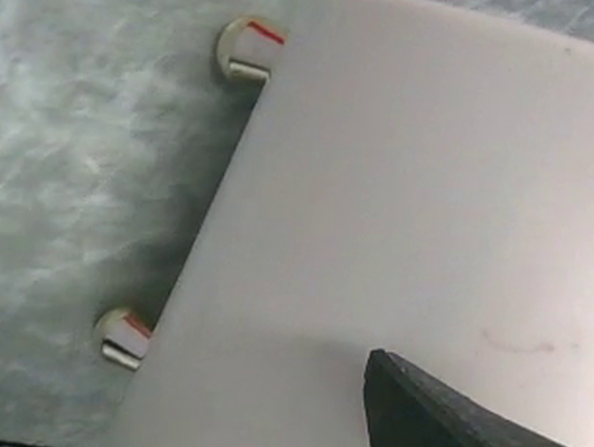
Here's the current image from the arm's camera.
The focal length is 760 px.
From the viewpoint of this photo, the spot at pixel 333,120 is 0.19 m away.
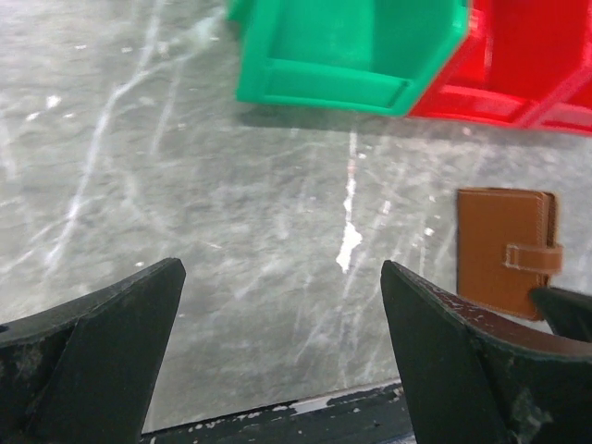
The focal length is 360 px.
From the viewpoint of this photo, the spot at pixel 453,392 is 0.08 m away.
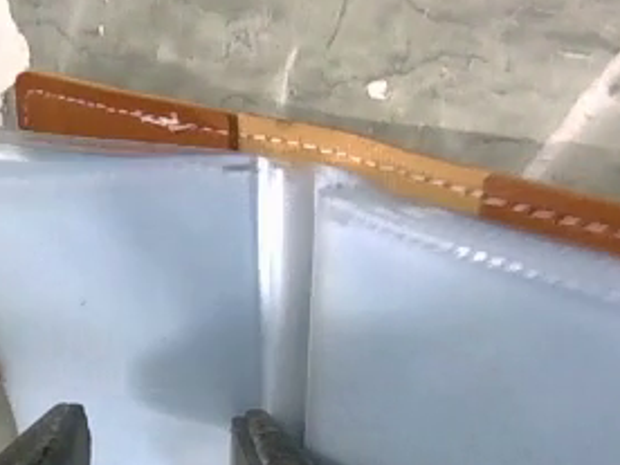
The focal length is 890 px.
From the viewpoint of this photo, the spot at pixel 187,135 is 0.14 m away.
